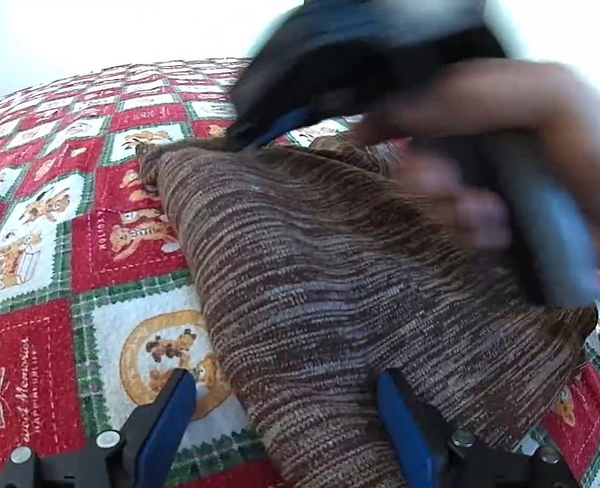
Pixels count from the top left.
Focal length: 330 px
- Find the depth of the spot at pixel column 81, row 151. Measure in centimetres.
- 26.3 centimetres
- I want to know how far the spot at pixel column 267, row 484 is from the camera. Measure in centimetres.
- 8.5 centimetres
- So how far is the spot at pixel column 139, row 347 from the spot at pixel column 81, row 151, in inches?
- 9.9 inches
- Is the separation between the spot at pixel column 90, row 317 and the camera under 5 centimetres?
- no
